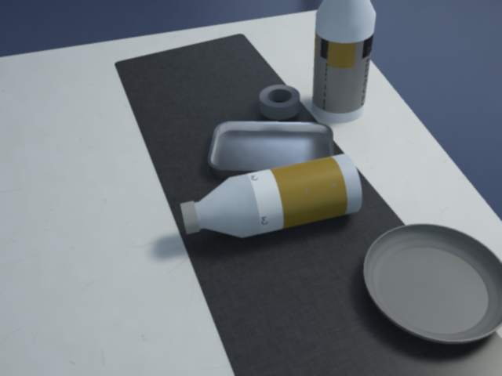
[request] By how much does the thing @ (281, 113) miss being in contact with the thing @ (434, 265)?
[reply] 22.7 cm
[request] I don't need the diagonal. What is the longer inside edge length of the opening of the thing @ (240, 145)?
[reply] 13.5 cm
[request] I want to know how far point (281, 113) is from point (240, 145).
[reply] 7.5 cm
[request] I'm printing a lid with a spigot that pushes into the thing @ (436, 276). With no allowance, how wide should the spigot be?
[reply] 12.1 cm
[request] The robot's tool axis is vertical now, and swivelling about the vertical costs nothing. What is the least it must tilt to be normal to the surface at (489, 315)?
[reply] 29 degrees
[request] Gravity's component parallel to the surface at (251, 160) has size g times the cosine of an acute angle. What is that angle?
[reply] 90 degrees
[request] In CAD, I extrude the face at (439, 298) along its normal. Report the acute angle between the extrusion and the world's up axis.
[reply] 0 degrees
